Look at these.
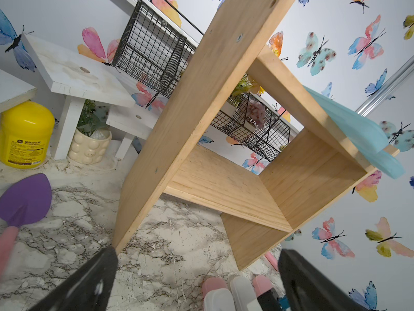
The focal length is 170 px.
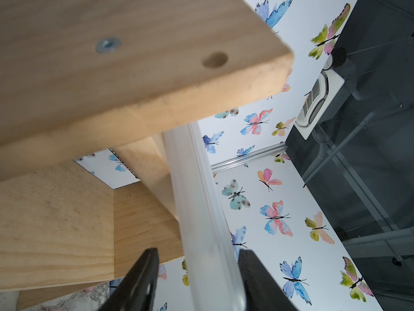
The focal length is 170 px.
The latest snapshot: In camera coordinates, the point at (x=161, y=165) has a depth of 8.4cm.
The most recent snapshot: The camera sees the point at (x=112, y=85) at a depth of 5.9cm.
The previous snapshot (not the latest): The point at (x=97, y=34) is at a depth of 43.6cm.
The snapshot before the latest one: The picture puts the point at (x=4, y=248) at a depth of 24.1cm.
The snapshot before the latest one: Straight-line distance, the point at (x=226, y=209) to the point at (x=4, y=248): 35.5cm.
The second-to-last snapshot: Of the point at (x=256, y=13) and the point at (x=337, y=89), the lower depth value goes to the point at (x=256, y=13).
